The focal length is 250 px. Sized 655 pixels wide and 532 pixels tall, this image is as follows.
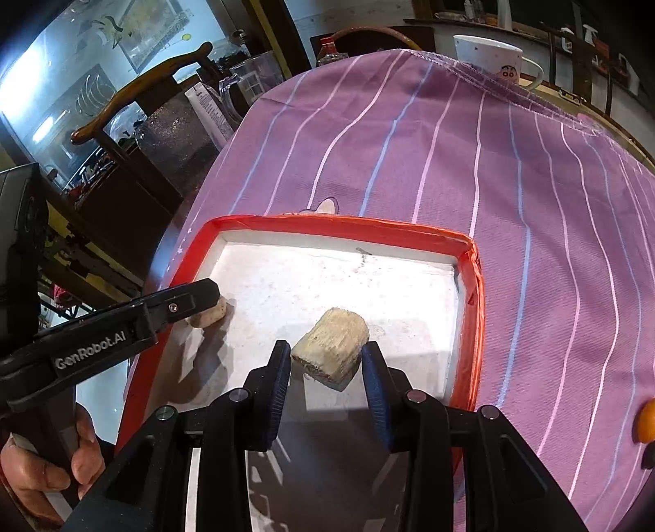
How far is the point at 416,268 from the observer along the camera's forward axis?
0.490 ft

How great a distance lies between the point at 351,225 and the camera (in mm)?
148

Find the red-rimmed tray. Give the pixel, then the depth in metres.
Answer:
(328, 223), 0.155 metres

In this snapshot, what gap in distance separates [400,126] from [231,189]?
7.06 inches

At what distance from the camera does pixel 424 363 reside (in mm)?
122

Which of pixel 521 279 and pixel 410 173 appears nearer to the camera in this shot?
pixel 521 279

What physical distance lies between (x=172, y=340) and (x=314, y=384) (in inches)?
4.80

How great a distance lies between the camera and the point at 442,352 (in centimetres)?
12.2

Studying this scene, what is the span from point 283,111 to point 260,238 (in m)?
0.158

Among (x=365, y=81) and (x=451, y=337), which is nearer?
(x=451, y=337)

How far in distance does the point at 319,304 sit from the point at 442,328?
0.076 meters

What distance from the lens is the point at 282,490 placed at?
10.6cm

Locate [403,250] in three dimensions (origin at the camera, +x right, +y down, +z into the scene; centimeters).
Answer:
(5.0, -2.0, 15.0)

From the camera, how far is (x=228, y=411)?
0.065 meters

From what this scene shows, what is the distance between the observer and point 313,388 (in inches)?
5.24

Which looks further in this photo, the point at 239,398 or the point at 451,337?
the point at 451,337

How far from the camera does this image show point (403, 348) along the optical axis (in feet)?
0.426

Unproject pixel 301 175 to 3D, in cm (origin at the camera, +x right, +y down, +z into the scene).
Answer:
(-1.9, -9.4, 20.6)
